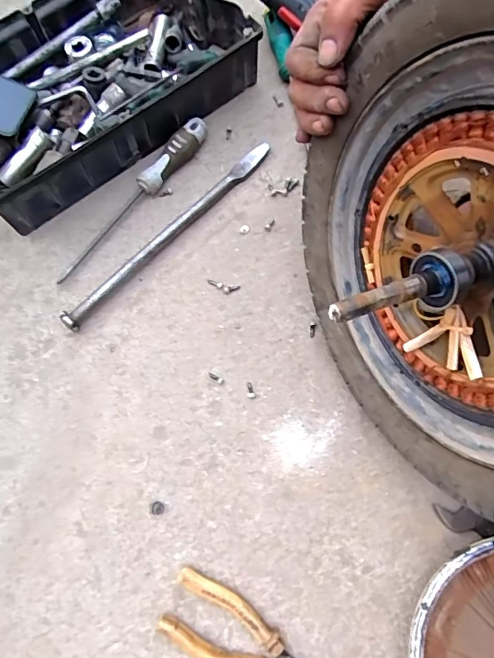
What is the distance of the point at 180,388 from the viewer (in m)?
0.479

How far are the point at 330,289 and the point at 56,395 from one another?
1.002 ft

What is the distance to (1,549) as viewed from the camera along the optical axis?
427mm

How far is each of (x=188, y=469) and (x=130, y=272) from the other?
226mm

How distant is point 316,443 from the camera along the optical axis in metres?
0.461

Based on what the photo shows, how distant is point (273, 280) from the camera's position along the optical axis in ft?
1.698

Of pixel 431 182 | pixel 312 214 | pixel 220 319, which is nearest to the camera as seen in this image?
pixel 431 182

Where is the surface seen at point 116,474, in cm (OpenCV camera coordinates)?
(-13.1, 14.6, 45.1)

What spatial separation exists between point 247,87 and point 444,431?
0.487 metres

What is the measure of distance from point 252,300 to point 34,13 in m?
0.436

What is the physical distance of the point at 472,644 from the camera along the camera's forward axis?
390 mm

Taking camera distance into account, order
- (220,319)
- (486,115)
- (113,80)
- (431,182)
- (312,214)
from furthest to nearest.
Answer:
(113,80)
(220,319)
(312,214)
(431,182)
(486,115)

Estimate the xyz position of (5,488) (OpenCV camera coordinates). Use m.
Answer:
(-0.241, 0.159, 0.444)

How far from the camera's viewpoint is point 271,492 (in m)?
0.447

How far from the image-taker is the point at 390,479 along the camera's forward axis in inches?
17.71

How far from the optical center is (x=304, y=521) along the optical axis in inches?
17.24

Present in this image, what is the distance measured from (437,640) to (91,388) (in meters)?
0.391

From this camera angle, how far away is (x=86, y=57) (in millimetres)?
545

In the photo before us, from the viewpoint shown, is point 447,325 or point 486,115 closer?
point 486,115

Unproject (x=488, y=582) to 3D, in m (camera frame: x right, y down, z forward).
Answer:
(0.207, 0.219, 0.404)

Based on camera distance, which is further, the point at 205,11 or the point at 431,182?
the point at 205,11

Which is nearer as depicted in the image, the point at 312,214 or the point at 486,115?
the point at 486,115

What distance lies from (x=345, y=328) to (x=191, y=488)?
0.714 ft
